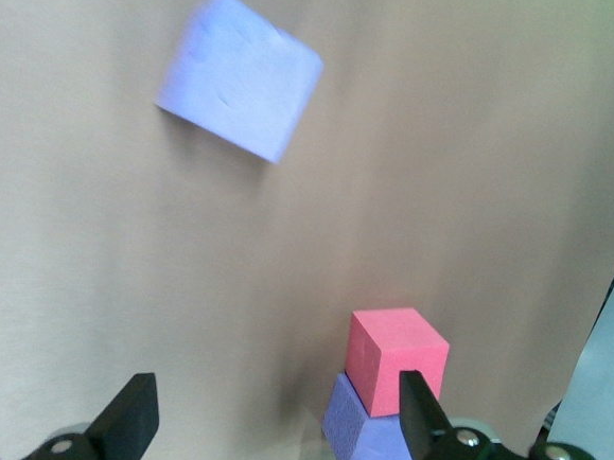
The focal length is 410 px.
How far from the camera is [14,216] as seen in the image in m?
0.22

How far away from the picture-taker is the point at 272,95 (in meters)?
0.20

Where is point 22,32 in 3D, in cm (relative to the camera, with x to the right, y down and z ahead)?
(-13.8, -9.6, 19.7)

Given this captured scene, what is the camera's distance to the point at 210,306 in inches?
11.48

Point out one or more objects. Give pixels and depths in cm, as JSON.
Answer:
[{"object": "red block", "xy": [393, 357], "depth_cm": 30.7}]

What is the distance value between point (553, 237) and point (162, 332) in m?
0.41

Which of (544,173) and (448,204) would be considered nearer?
(448,204)

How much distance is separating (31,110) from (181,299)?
0.467 ft

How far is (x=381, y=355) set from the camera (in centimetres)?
30.4

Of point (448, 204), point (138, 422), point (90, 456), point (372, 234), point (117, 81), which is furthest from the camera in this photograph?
point (448, 204)

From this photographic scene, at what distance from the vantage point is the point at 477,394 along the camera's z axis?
1.580 feet

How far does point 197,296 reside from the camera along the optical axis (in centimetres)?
28.5

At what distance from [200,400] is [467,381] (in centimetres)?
30.4

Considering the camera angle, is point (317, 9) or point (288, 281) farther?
point (288, 281)

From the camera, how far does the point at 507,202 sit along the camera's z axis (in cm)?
39.4

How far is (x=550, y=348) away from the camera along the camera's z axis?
521 millimetres

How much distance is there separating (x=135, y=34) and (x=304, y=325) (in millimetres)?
236

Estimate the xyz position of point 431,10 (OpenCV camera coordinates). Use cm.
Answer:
(8.9, -15.7, 29.0)
